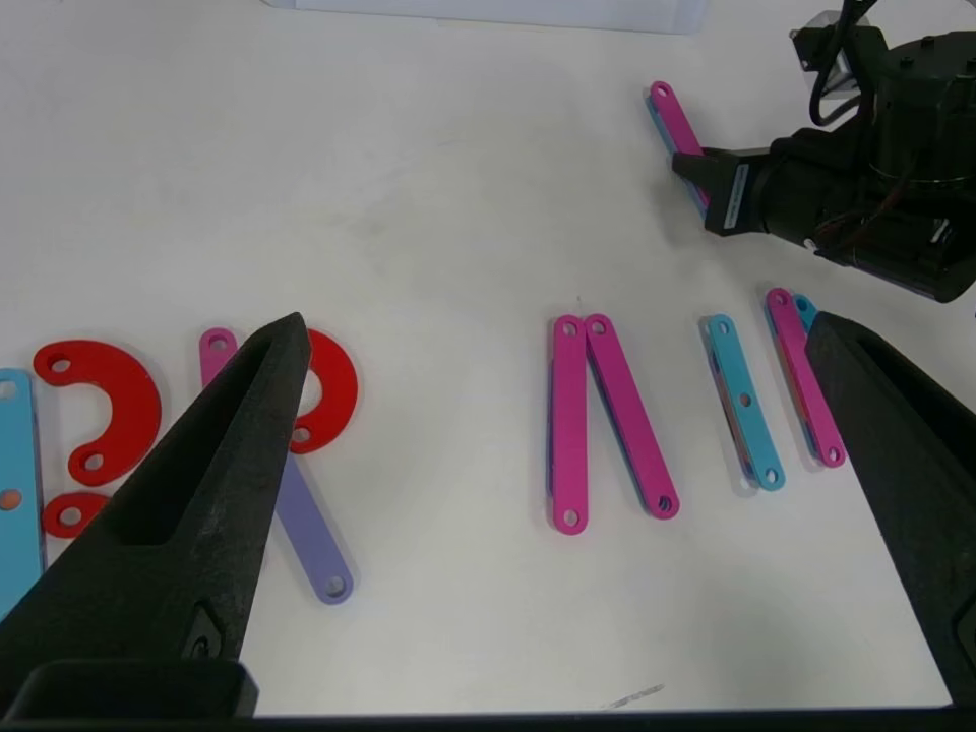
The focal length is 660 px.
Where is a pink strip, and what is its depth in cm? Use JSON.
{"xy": [788, 328], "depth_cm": 45.6}
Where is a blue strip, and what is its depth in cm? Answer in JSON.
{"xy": [6, 413], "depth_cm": 28.8}
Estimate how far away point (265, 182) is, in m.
0.38
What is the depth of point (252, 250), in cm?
36.2
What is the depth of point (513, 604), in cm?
34.3
